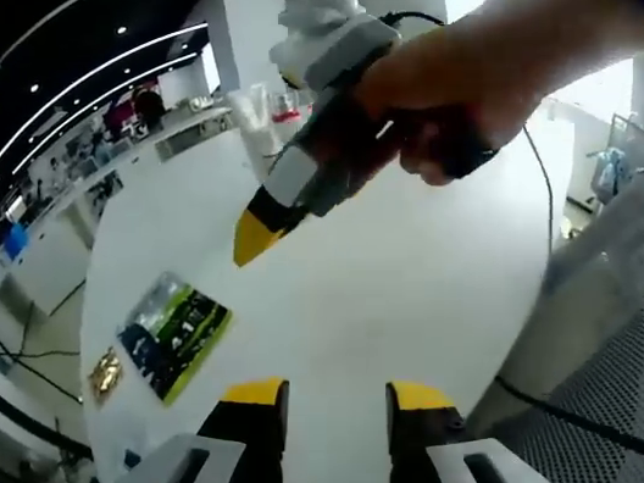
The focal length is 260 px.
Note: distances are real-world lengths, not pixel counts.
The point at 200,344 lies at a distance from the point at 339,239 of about 7.5 inches.
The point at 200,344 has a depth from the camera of 8.6 inches.
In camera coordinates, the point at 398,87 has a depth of 4.1 inches.
